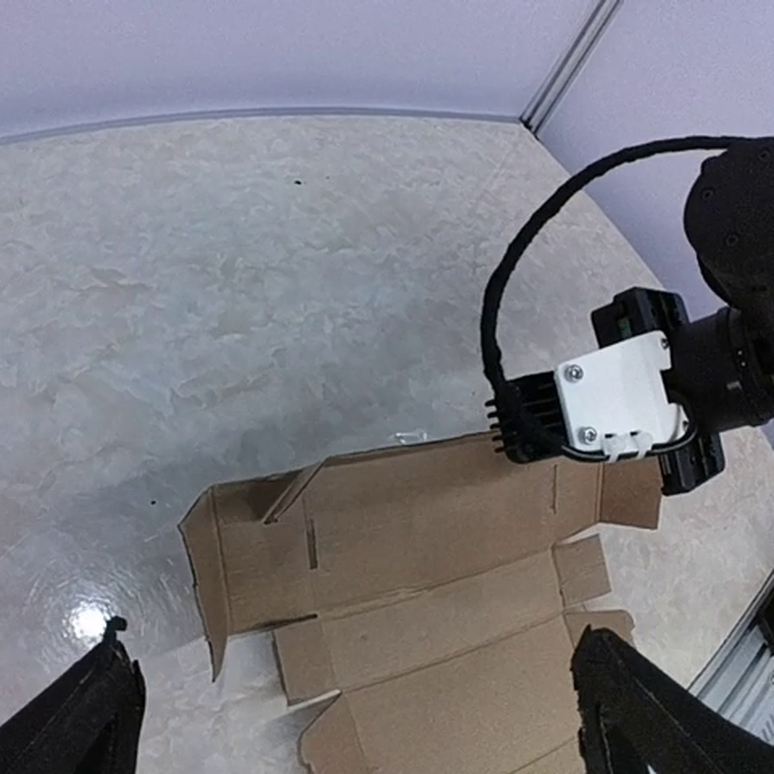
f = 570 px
The off-center distance of the sheet @ (428, 565) from the gripper centerline is 0.050 m right.
In the gripper's forward direction, the gap from the tips to the sheet @ (428, 565) measures 0.201 m.
